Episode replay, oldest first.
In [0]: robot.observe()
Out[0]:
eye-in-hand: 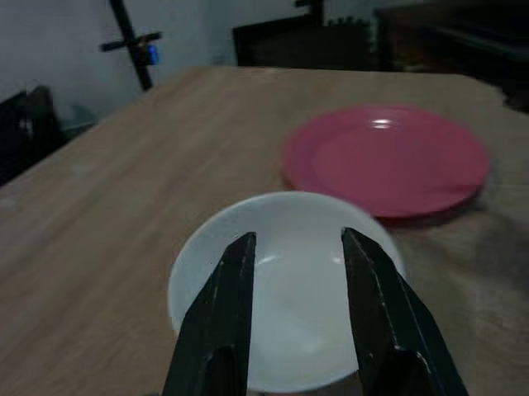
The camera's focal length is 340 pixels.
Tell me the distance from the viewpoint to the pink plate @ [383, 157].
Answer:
35.4 centimetres
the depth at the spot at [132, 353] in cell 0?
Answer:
22.7 centimetres
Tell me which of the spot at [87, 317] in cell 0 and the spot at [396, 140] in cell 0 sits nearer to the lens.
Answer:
the spot at [87, 317] in cell 0
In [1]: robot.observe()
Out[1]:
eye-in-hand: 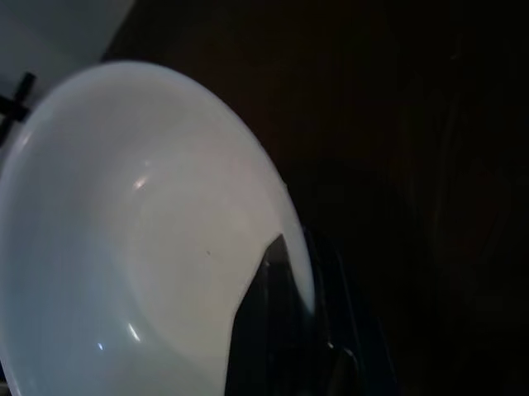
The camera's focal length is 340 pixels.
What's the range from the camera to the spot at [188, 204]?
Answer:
13.3 centimetres
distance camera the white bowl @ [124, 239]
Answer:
15.0 centimetres
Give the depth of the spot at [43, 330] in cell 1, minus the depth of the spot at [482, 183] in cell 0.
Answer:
-14.9 centimetres
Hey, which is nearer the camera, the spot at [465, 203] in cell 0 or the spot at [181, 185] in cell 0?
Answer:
the spot at [465, 203] in cell 0
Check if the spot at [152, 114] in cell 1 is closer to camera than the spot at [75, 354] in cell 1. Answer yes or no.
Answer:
yes
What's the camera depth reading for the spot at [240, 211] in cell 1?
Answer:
11.9 centimetres
